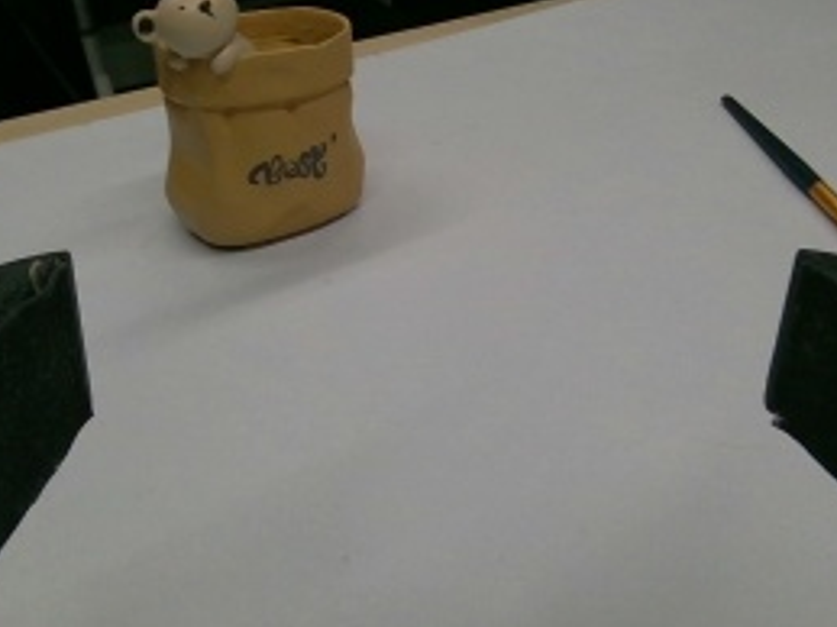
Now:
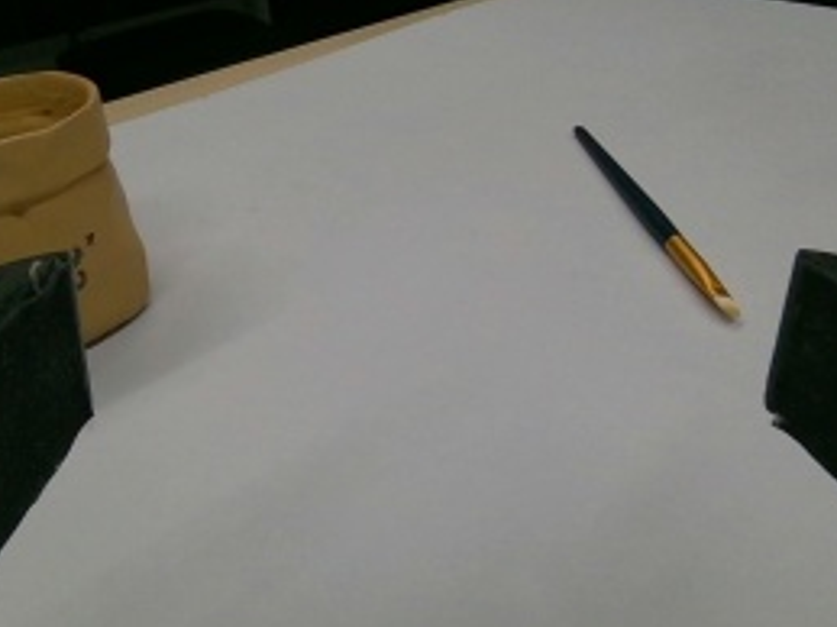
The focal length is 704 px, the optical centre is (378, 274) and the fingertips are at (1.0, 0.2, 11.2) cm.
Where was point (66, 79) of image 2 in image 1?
[319, 13]
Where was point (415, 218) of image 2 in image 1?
[577, 158]
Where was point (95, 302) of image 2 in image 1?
[328, 191]
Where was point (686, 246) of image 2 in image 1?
[828, 190]
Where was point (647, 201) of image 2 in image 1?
[794, 157]
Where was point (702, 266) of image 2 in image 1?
out of view
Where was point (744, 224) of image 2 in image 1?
out of view
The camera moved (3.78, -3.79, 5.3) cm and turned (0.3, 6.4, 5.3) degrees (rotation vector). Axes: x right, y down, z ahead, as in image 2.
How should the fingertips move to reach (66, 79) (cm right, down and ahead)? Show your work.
Match in image 1: (319, 13)
Lens distortion: small
Corrected for the turn = (319, 13) rotated by (-0.3, -6.4, -5.3) degrees = (215, 23)
Parallax in x = 215 - 66 = 149 px
Pixels from centre = 215 - 378 = -163 px
Depth = (focal length · move right - pixels from centre · move ahead) / parallax = (704 · 3.78 - (-163) · 5.3) / 149 = (2661.12 - (-863.9)) / 149 = 3525.02 / 149 = 23.7 cm
Right of the camera = (x - centre x) · depth / focal length = (66 - 378) · 23.7 / 704 = -10.5 cm
Down from the camera = (y - centre y) · depth / focal length = (79 - 274) · 23.7 / 704 = -6.6 cm
From the fingertips = (right, down, depth) - fingertips = (-10.5, -6.6, 23.7) - (1.0, 0.2, 11.2) = (-11.5, -6.8, 12.5) cm
Is that point where the fingertips would close? no
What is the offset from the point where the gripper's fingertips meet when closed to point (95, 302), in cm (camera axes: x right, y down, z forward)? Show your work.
Match in image 1: (328, 191)
Lens distortion: small
Corrected for the turn = (328, 191) rotated by (-0.3, -6.4, -5.3) degrees = (241, 202)
Parallax in x = 241 - 95 = 146 px
Pixels from centre = 241 - 378 = -137 px
Depth = (focal length · move right - pixels from centre · move ahead) / parallax = (704 · 3.78 - (-137) · 5.3) / 146 = (2661.12 - (-726.1)) / 146 = 3387.22 / 146 = 23.2 cm
Right of the camera = (x - centre x) · depth / focal length = (95 - 378) · 23.2 / 704 = -9.3 cm
Down from the camera = (y - centre y) · depth / focal length = (302 - 274) · 23.2 / 704 = 0.9 cm
From the fingertips = (right, down, depth) - fingertips = (-9.3, 0.9, 23.2) - (1.0, 0.2, 11.2) = (-10.3, 0.7, 12.0) cm
Is that point where the fingertips would close? no
